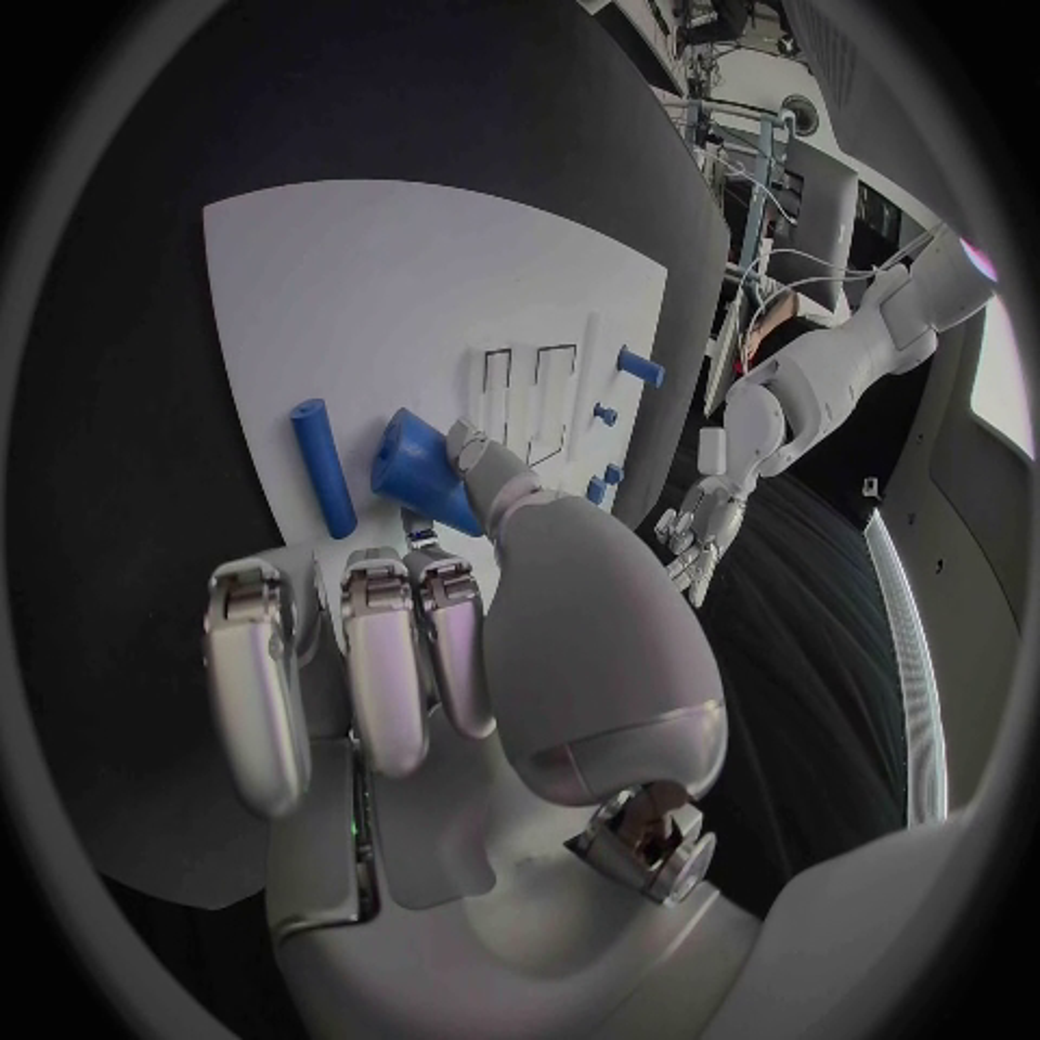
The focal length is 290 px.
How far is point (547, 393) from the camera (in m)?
0.208
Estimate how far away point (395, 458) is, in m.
0.111
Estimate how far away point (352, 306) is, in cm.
9.8
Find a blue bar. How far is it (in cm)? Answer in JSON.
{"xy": [321, 464], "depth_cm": 10.3}
